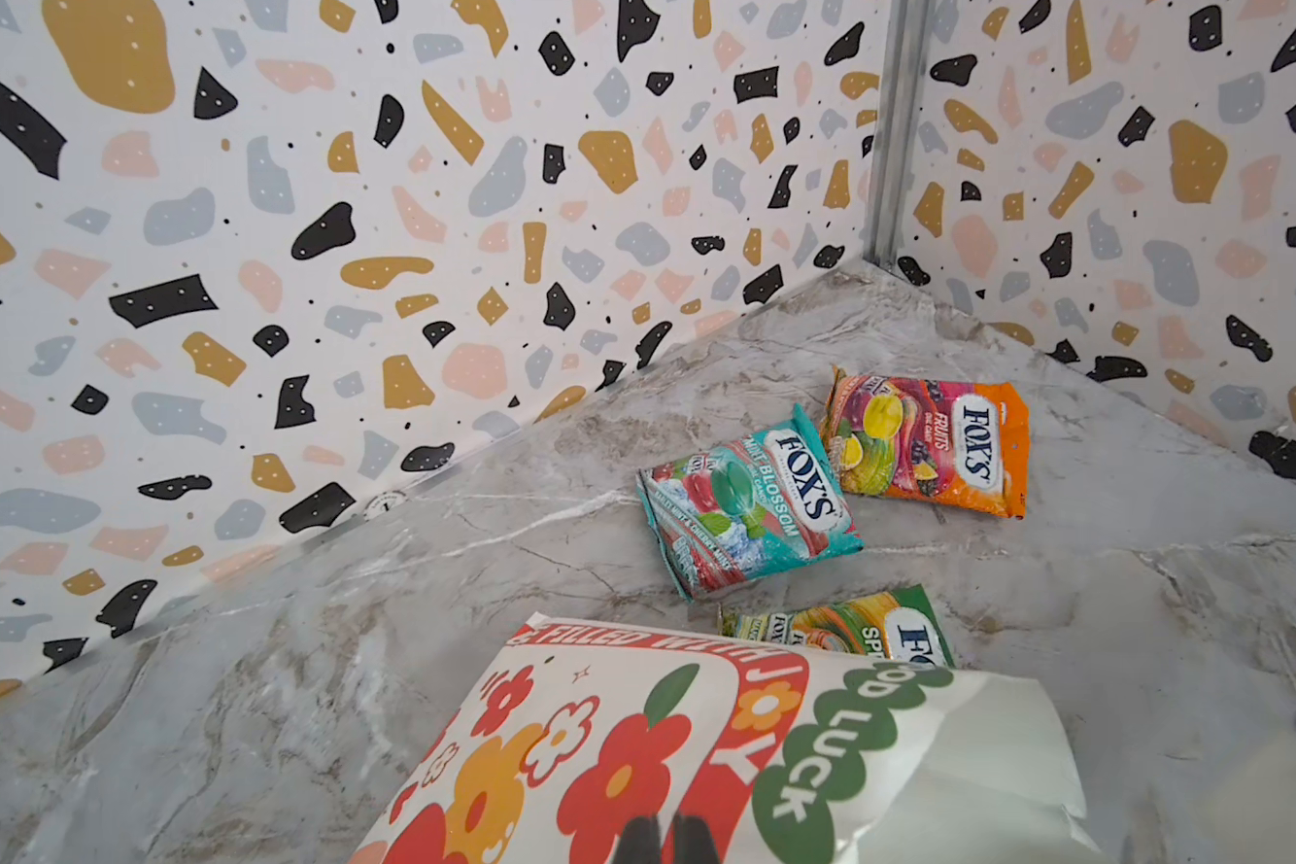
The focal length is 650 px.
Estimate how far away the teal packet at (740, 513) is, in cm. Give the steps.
Actual size ≈ 14.2 cm
Opposite edges: (661, 545), (833, 476)
Size in pixels = √((833 − 661)² + (545 − 476)²) = 185 px
Distance from the camera = focal length × actual size ÷ size in pixels = 650 × 14.2 ÷ 185 = 49.9 cm
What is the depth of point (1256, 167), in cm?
49.0
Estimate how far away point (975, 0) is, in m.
0.596
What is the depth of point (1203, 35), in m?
0.483
